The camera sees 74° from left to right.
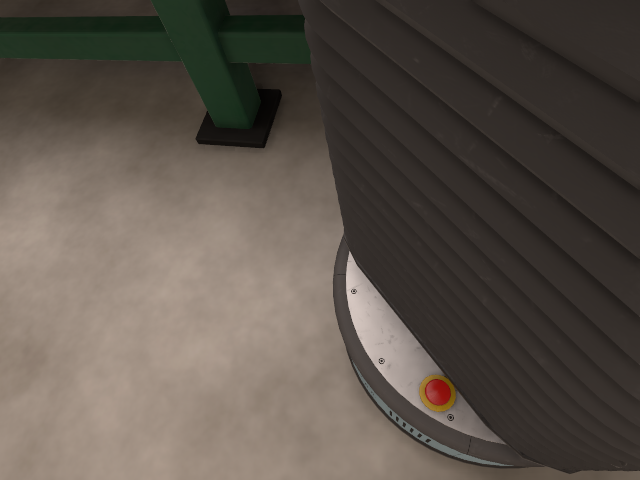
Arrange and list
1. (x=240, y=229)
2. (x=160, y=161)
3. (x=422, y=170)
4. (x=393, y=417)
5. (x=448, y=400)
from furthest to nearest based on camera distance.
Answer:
1. (x=160, y=161)
2. (x=240, y=229)
3. (x=393, y=417)
4. (x=448, y=400)
5. (x=422, y=170)

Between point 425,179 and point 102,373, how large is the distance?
87.5 cm

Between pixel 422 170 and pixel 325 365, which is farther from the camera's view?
pixel 325 365

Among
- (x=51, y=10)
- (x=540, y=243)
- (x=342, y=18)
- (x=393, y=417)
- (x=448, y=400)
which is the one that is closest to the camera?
(x=540, y=243)

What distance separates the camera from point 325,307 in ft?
2.973

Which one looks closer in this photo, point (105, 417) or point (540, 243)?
point (540, 243)

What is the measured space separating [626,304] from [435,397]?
40.4cm

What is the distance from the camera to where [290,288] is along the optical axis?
36.97 inches

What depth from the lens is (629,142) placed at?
6.02 inches

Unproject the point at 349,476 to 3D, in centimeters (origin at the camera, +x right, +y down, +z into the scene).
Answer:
(5.2, 41.9, 75.1)

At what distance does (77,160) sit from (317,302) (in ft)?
2.784

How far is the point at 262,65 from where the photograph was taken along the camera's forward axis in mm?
1305

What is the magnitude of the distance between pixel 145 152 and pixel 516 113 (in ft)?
3.867

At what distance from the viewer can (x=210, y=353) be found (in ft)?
2.939

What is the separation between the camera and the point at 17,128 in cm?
133.7

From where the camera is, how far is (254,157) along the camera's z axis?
113.4 centimetres

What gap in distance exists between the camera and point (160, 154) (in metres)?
1.191

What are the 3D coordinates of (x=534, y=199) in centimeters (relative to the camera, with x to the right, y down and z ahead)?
(11.0, -2.1, 21.8)

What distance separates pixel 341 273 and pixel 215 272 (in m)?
0.419

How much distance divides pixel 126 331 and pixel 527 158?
95.0 centimetres

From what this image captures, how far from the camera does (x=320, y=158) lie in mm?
1099

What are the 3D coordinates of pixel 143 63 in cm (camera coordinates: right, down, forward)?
(-58.2, -58.2, 139.7)

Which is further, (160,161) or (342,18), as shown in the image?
(160,161)
